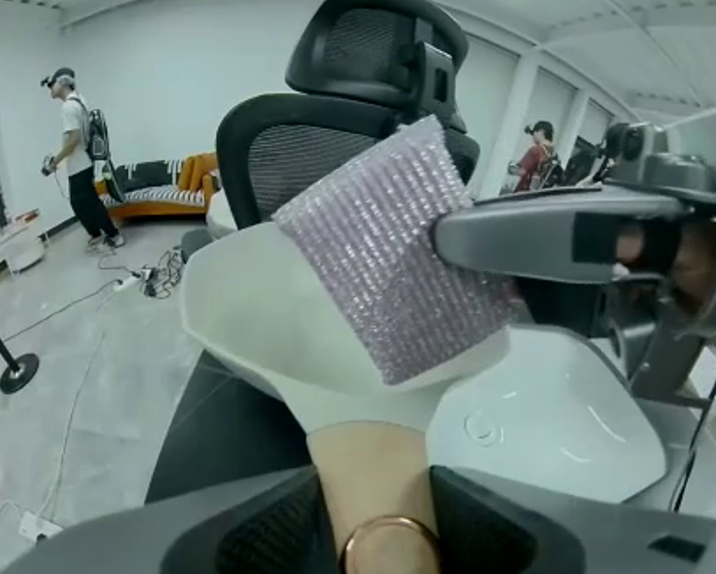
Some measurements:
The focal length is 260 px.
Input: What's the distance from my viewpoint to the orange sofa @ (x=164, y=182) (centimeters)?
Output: Roughly 290 cm.
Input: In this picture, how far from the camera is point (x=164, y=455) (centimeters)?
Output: I'd estimate 16 cm.
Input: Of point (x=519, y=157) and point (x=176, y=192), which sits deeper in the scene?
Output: Point (x=519, y=157), by depth.
